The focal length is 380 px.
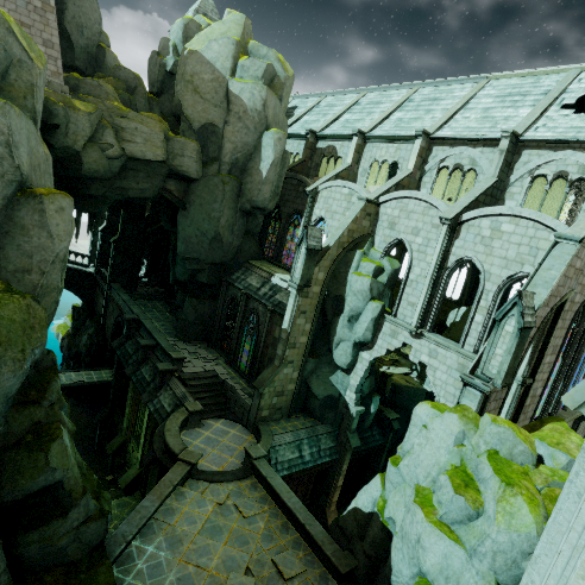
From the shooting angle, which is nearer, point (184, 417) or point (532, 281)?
point (532, 281)

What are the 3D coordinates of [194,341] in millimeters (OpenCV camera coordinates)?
(-7841, 4014, 31436)

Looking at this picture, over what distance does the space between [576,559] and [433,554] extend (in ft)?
31.6

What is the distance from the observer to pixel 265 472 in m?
19.4

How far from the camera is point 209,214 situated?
89.8 ft

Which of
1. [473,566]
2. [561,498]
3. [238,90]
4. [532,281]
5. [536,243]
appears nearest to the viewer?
[561,498]

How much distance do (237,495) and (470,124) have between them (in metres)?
25.5

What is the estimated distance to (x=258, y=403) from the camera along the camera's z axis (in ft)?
76.0

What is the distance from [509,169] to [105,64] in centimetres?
3130

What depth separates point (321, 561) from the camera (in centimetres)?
1578

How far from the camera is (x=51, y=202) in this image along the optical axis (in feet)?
45.8

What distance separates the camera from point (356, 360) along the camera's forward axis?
79.1 ft

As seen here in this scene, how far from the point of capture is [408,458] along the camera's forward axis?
14.5 metres

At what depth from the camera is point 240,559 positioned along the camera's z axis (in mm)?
15095

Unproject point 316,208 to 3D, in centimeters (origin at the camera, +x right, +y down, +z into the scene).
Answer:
(189, -621, 2832)

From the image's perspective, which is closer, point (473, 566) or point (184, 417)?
point (473, 566)

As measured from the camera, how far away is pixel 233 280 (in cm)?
2961

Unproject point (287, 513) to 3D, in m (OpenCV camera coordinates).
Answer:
(-0.21, 10.39, 17.76)

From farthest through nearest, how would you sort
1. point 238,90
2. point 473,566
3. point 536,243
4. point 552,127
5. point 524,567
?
1. point 238,90
2. point 552,127
3. point 536,243
4. point 473,566
5. point 524,567

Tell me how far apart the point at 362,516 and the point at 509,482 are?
734cm

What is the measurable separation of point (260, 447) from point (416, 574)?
10825mm

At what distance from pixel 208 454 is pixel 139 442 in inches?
421

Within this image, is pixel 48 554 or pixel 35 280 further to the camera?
pixel 35 280
